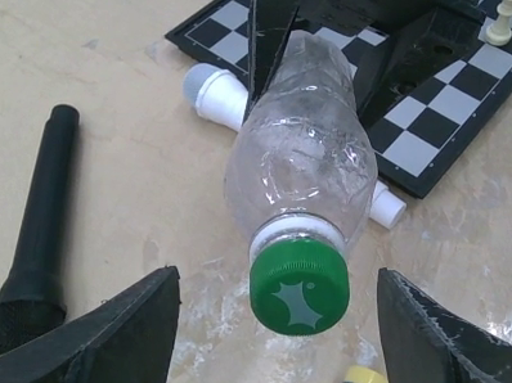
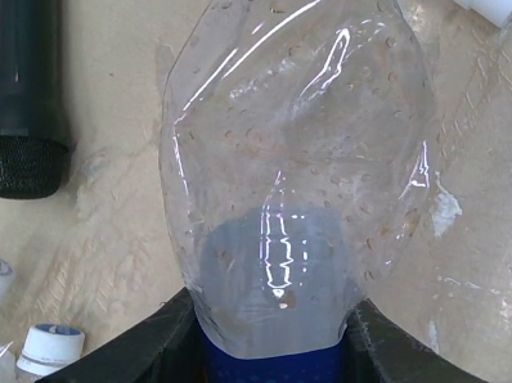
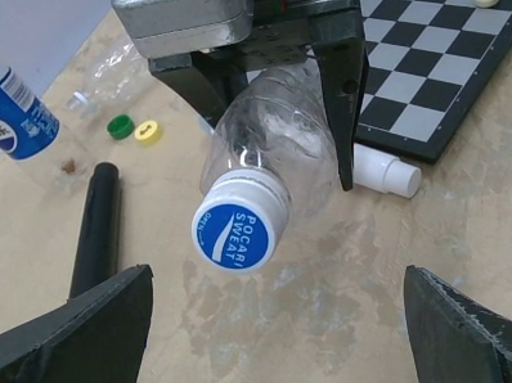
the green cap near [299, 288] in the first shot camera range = 0.141 m
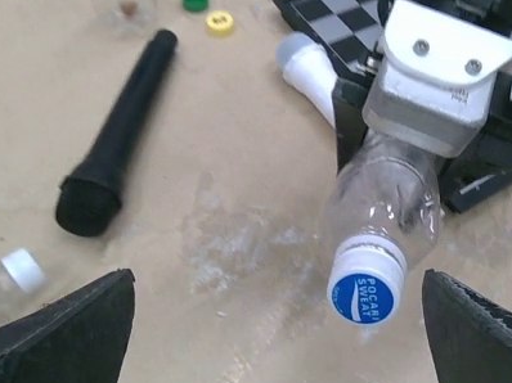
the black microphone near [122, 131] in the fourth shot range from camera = 0.443 m
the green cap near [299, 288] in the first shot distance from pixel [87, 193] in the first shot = 0.358 m
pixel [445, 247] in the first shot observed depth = 0.391 m
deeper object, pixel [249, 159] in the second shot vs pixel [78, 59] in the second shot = pixel [78, 59] in the second shot
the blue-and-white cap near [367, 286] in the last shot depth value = 0.192 m
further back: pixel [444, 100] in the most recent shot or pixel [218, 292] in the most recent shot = pixel [218, 292] in the most recent shot
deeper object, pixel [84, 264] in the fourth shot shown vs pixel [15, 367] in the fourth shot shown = pixel [84, 264] in the fourth shot shown
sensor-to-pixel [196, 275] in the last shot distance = 0.408 m
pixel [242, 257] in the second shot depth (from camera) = 0.088 m
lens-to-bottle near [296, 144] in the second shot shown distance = 0.086 m
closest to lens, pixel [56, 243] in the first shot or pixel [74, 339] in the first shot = pixel [74, 339] in the first shot
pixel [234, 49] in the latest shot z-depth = 0.547 m
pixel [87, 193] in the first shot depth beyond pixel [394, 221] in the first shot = 0.066 m
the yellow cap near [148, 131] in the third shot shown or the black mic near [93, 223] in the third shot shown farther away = the yellow cap
